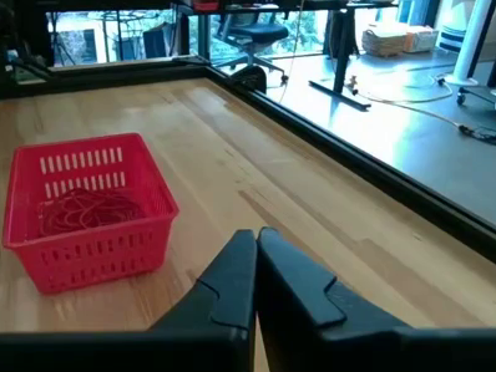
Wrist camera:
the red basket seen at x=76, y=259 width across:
0.112 m
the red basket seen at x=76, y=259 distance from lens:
0.272 m
